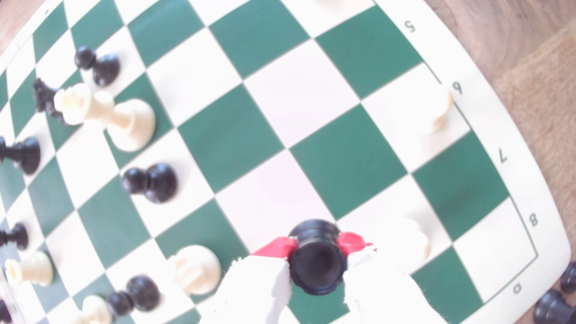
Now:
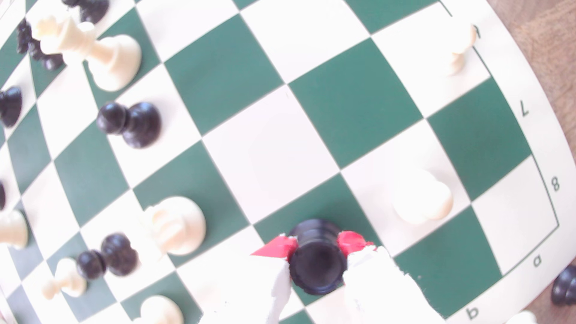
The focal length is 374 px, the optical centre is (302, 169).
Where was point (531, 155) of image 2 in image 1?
[509, 196]
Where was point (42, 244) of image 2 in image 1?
[67, 282]
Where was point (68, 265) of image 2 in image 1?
[95, 302]
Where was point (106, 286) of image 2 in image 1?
[132, 321]
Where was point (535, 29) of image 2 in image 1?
[517, 76]
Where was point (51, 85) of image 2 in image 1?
[69, 140]
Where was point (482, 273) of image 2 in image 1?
[464, 302]
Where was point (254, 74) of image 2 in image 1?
[259, 139]
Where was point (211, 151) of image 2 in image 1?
[223, 207]
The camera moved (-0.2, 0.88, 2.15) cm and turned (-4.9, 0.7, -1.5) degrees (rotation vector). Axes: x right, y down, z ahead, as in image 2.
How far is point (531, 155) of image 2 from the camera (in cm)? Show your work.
In image 1: (509, 196)
Lens distortion: too large to triangulate
Depth ≈ 12.5 cm
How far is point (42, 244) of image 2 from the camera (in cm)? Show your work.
In image 1: (67, 282)
Lens distortion: too large to triangulate
Depth ≈ 13.8 cm
